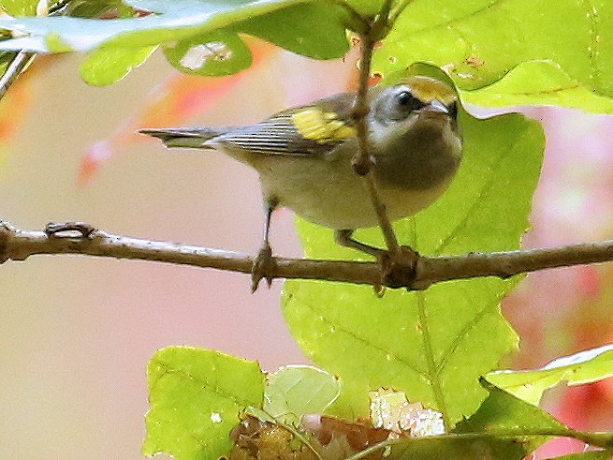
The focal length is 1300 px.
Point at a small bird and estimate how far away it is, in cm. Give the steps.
Location: (330, 151)
Endpoints: (142, 131), (459, 142)
Size in the image = sqrt((459 - 142)^2 + (142 - 131)^2) = 317 px
Real size: about 10.5 cm
Depth = focal length * real size / size in the image = 1300 * 10.5 / 317 = 43.1 cm
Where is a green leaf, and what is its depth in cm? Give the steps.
Location: (423, 317)
Endpoints: (336, 412), (538, 126)
Size in the image = sqrt((538 - 336)^2 + (412 - 126)^2) = 350 px
Real size: about 10.6 cm
Depth = focal length * real size / size in the image = 1300 * 10.6 / 350 = 39.4 cm
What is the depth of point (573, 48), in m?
0.368
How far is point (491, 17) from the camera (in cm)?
36.8
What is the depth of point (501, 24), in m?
0.370
